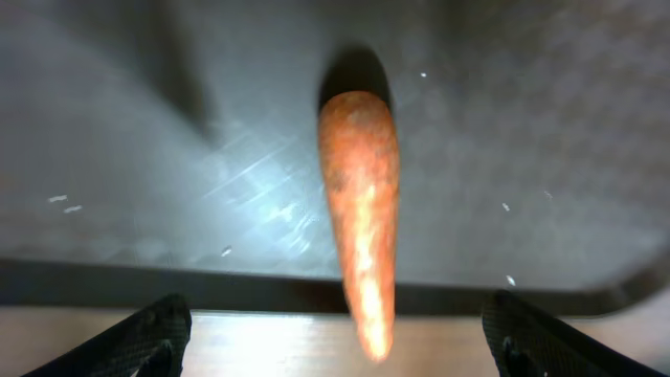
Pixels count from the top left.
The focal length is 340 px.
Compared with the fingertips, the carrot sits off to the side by 0.7 cm right.
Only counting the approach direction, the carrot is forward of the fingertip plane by 3.2 cm.
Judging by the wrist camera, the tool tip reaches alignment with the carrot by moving up.
